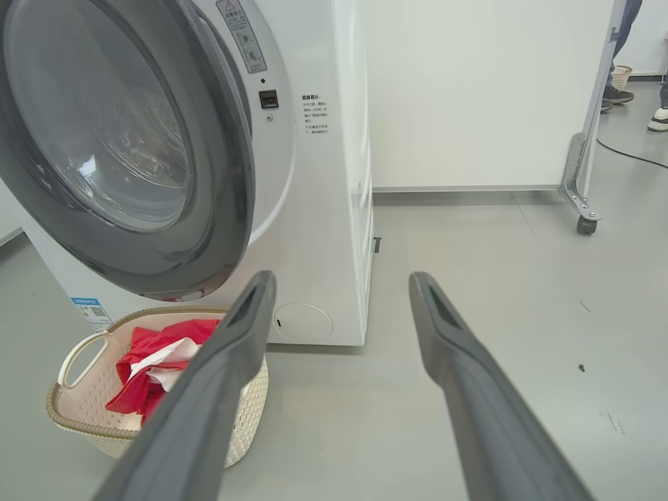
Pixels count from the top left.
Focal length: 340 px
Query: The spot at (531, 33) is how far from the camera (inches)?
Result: Somewhere near 29.5 in.
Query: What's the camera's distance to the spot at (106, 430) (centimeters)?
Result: Maybe 39.0 cm.
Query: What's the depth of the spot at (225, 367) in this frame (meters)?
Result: Depth: 0.071 m.
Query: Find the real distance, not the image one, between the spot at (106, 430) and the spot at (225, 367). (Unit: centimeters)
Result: 44.3 cm
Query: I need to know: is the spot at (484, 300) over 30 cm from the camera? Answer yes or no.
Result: yes
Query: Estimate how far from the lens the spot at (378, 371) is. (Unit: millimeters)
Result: I'd say 586 mm.
